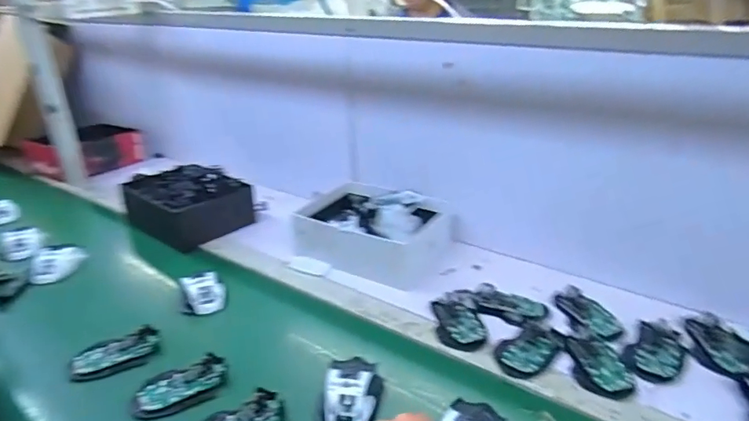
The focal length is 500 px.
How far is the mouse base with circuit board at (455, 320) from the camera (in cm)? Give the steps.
Opposite edges: (435, 329), (487, 329)
Physical span ≈ 7.6 cm
Span in the image = 487 - 435 = 52 px
Depth = focal length · physical span / span in the image = 500 · 7.6 / 52 = 73.1 cm
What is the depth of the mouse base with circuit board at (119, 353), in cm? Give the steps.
Opposite edges: (69, 372), (160, 338)
Physical span ≈ 13.3 cm
Span in the image = √((160 - 69)² + (372 - 338)²) = 97 px
Depth = focal length · physical span / span in the image = 500 · 13.3 / 97 = 68.6 cm
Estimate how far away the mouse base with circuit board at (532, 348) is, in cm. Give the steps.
Opposite edges: (501, 369), (555, 335)
Physical span ≈ 8.8 cm
Span in the image = √((555 - 501)² + (369 - 335)²) = 64 px
Depth = focal length · physical span / span in the image = 500 · 8.8 / 64 = 68.8 cm
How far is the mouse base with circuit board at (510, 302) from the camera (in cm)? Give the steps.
Opposite edges: (471, 292), (543, 319)
Physical span ≈ 11.6 cm
Span in the image = √((543 - 471)² + (319 - 292)²) = 77 px
Depth = focal length · physical span / span in the image = 500 · 11.6 / 77 = 75.3 cm
